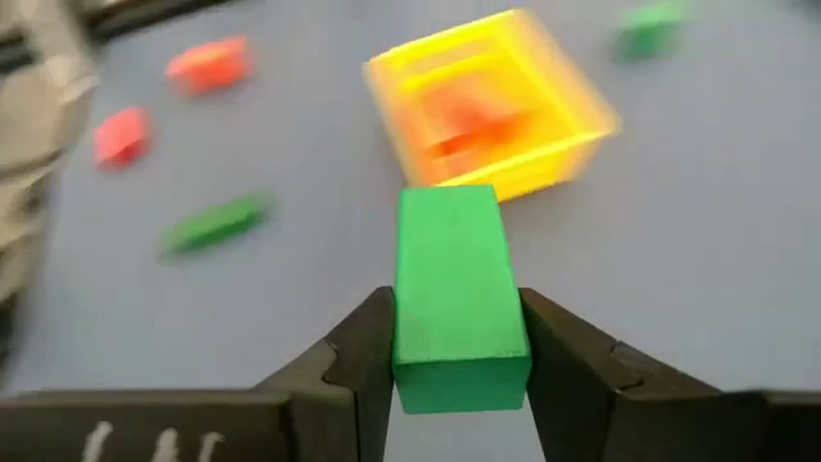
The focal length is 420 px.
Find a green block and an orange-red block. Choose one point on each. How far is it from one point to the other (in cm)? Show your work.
Green block: pixel (459, 335), depth ≈ 9.1 cm
Orange-red block: pixel (209, 68), depth ≈ 43.0 cm
Difference across the image ≈ 29.5 cm
Depth difference = 43.0 - 9.1 = 33.9 cm
Total distance = √(difference across the image² + depth difference²) = √(29.5² + 33.9²) = 44.9 cm
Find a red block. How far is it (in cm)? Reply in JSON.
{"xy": [121, 135], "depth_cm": 40.0}
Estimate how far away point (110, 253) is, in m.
0.341
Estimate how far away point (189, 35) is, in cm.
51.9
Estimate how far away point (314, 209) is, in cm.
32.9
